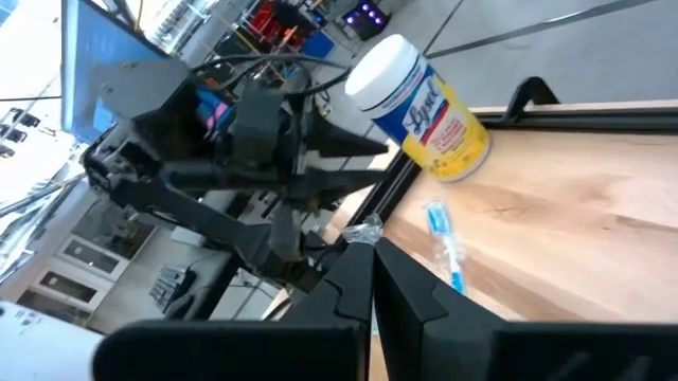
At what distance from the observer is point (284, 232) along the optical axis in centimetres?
28.0

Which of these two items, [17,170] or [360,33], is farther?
[360,33]

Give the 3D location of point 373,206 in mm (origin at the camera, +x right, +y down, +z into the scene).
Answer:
(64, 27, 643)

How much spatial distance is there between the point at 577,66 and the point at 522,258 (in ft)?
6.018

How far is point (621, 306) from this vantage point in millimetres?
285

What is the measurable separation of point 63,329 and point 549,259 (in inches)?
173.85

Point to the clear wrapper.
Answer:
(364, 230)

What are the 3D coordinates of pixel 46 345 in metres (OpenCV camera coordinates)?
(-2.723, 1.422, 3.156)

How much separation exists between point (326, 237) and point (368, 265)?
0.657m

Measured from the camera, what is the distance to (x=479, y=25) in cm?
282.2

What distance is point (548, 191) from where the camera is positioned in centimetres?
39.9

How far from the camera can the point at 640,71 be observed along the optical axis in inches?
56.80

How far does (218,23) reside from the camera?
4.935 meters

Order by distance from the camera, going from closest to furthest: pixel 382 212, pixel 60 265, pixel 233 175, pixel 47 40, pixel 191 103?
pixel 191 103, pixel 233 175, pixel 382 212, pixel 47 40, pixel 60 265

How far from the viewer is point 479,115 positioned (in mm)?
546

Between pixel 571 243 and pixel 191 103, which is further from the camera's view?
pixel 571 243

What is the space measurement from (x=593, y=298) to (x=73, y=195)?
17.720ft

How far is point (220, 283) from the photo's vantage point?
3.181ft
